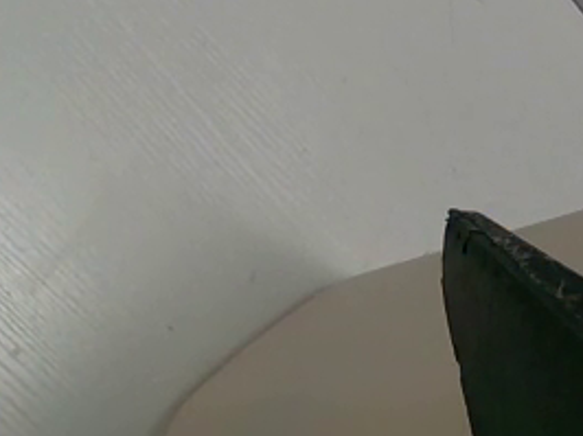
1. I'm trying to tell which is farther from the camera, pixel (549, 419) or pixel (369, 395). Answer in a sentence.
Pixel (369, 395) sits farther back.
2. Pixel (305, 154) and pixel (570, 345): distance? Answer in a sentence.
I get 38.5 cm.
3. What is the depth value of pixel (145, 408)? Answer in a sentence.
I'd say 39.9 cm.
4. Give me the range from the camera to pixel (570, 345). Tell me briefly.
Roughly 9.6 cm from the viewpoint.
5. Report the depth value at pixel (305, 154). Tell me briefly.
47.6 cm, roughly.
